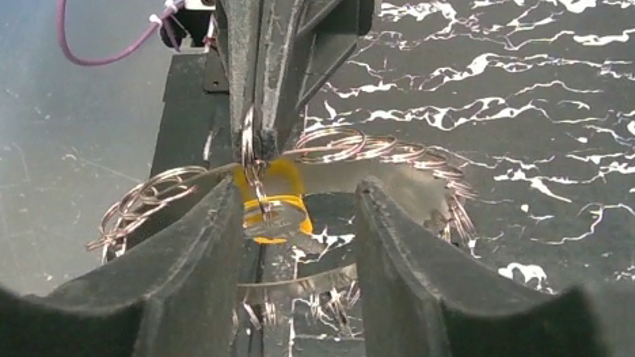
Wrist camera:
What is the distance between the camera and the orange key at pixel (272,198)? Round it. 15 centimetres
